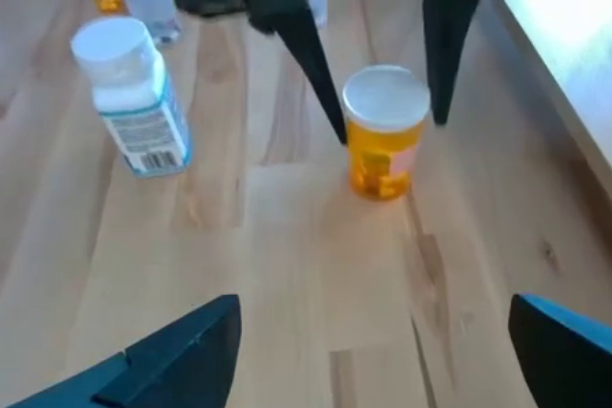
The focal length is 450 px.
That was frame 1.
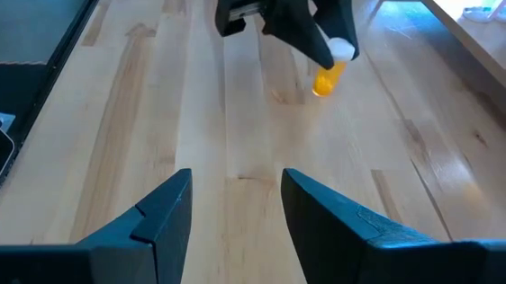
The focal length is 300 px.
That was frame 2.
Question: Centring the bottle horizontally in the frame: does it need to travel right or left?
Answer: Left

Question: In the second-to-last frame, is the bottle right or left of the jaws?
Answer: Left

